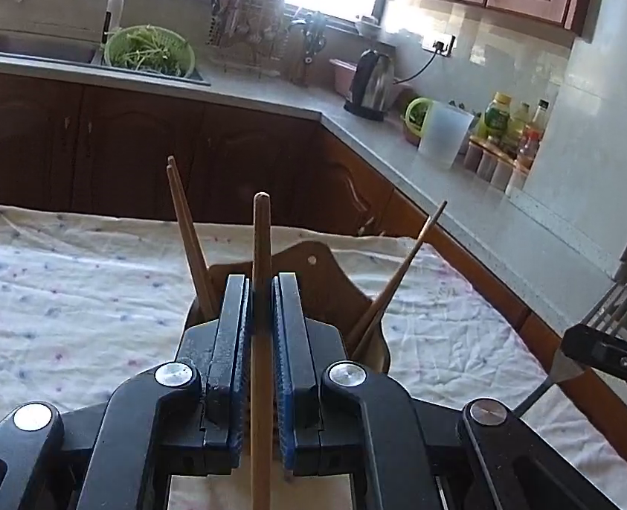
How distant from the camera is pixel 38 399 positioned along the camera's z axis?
331mm

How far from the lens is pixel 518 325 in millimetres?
741

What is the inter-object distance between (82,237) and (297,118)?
94.8 cm

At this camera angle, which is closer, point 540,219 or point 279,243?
point 279,243

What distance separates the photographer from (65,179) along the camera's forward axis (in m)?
1.187

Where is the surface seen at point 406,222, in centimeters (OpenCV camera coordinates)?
(20.7, -6.8, 101.0)

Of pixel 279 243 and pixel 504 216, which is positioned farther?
pixel 504 216

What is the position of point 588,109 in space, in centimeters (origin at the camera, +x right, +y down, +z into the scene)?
(65.6, -30.1, 89.7)

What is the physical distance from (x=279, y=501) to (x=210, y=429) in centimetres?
31.6

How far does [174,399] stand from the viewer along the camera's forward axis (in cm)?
7.8

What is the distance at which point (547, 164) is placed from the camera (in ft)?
3.344

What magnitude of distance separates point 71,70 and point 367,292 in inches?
37.71

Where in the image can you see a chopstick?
(259, 351)

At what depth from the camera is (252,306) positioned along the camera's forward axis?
12.2cm

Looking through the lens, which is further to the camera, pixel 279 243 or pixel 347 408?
pixel 279 243

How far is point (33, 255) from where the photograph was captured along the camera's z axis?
0.476m

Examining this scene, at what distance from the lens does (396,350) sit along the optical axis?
22.18 inches

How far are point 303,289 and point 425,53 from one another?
168.5 cm
